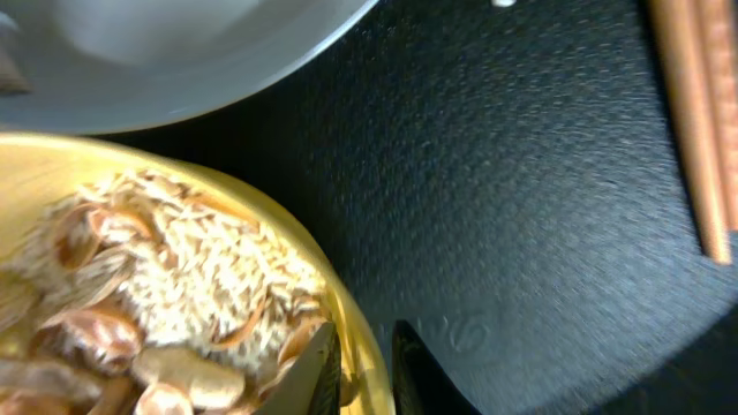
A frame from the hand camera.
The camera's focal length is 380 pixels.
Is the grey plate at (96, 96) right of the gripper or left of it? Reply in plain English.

left

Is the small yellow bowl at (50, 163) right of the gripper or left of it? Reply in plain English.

left

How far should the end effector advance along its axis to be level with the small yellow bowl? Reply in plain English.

Estimated 1.4 centimeters.

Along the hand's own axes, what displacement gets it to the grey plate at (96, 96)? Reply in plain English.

Move 6.4 centimeters left, 5.7 centimeters up and 2.0 centimeters forward.

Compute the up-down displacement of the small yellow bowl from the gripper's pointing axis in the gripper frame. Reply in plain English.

Jog 4.3 centimeters up.

